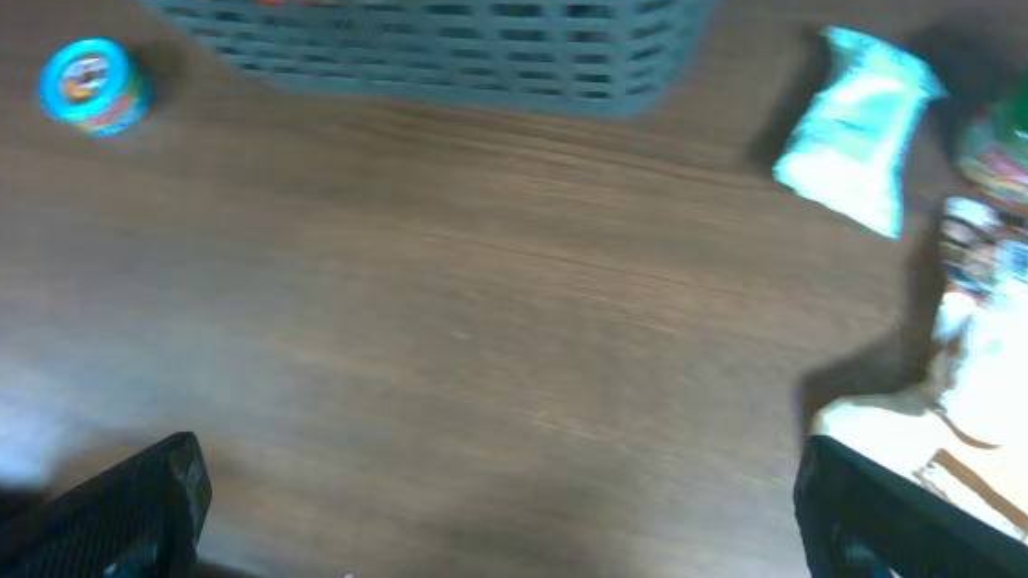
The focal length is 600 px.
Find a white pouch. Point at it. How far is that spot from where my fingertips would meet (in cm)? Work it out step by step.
Where the fingertips would meet: pixel (501, 465), depth ≈ 9.5 cm
White pouch: pixel (840, 167), depth ≈ 34.7 cm
Forward = object depth - fingertip depth = 34.7 - 9.5 = 25.2 cm
Right of the fingertips ≈ 19.9 cm
Down from the fingertips ≈ -8.2 cm
Total distance = √(forward² + right² + down²) = √(25.2² + 19.9² + (-8.2)²) = 33.1 cm
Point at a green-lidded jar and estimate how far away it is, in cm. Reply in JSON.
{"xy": [1027, 147], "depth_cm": 31.6}
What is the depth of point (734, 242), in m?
0.383
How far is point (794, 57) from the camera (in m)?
0.412
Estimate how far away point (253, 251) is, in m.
0.446
